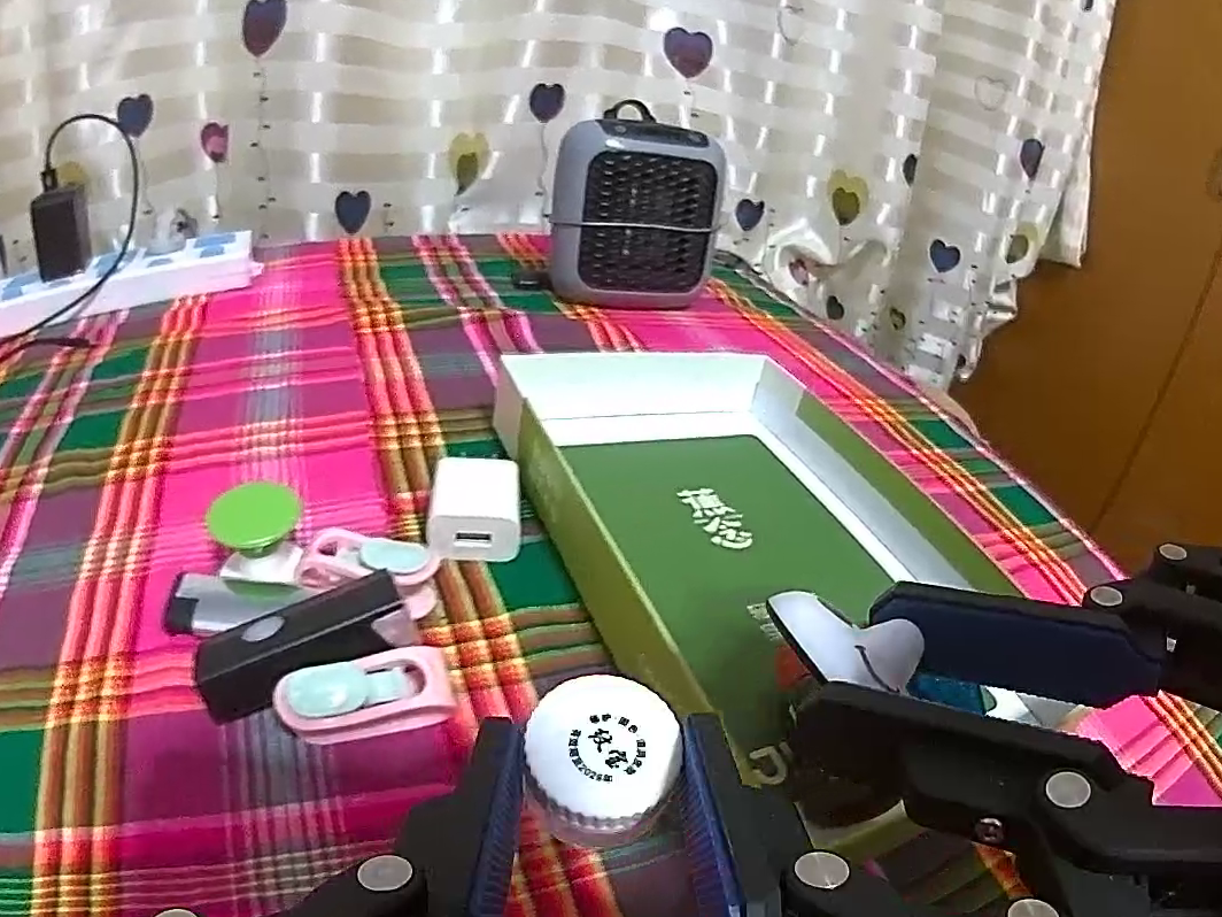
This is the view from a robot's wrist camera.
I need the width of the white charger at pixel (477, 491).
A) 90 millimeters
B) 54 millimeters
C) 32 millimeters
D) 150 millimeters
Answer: C
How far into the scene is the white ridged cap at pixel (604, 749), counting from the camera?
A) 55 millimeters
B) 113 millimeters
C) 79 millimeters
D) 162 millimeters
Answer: B
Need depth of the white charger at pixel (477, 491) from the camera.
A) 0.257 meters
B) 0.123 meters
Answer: A
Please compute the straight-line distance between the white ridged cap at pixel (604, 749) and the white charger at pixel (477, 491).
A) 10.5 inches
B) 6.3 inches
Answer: B
